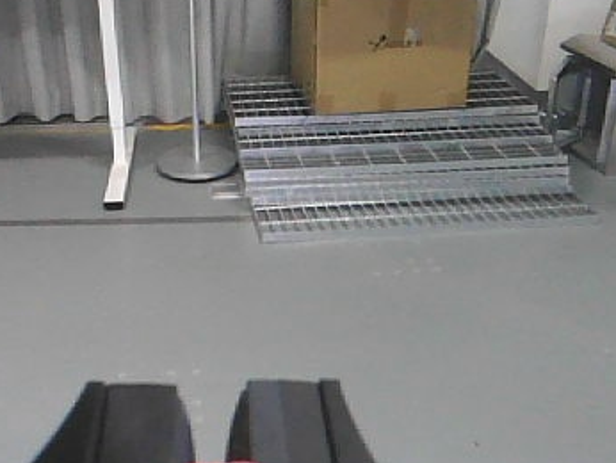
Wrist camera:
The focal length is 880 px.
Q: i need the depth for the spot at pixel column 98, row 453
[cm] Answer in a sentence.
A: From the viewpoint of this photo, the spot at pixel column 98, row 453 is 9.9cm away.
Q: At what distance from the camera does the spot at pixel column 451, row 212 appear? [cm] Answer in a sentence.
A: The depth of the spot at pixel column 451, row 212 is 256.2cm.
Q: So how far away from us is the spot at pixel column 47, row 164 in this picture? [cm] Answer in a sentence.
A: From where the picture was taken, the spot at pixel column 47, row 164 is about 283.8cm away.
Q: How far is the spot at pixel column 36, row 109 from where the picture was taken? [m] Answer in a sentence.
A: In this image, the depth of the spot at pixel column 36, row 109 is roughly 3.101m.
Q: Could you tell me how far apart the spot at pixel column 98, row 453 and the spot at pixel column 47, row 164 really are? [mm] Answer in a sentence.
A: The distance from the spot at pixel column 98, row 453 to the spot at pixel column 47, row 164 is 2875mm.
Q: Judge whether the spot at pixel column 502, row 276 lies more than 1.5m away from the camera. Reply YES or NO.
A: YES
